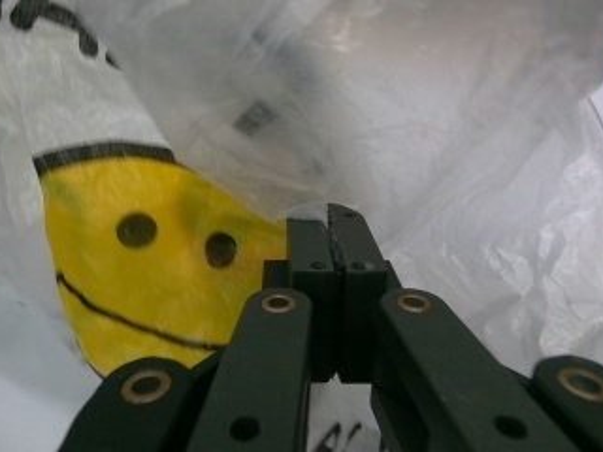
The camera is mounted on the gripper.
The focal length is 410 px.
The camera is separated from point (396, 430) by 2.6 inches.
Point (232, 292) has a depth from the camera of 4.1 inches.
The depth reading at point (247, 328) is 2.6 inches.
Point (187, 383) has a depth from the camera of 2.3 inches.
